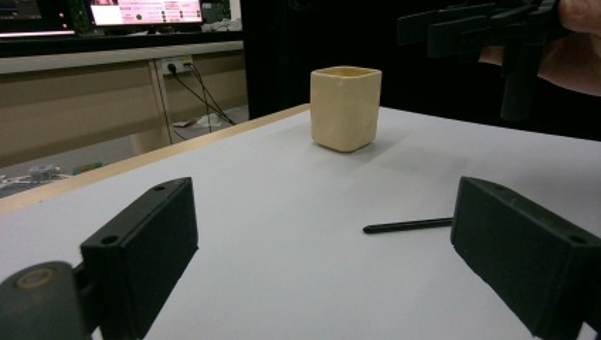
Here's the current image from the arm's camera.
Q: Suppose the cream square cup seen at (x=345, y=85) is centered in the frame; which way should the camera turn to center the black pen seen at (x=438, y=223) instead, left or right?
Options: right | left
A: right
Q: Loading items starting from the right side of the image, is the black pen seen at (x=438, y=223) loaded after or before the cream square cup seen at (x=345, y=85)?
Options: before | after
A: before
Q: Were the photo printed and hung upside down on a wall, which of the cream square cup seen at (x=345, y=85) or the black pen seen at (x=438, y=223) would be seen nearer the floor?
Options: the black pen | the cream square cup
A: the cream square cup
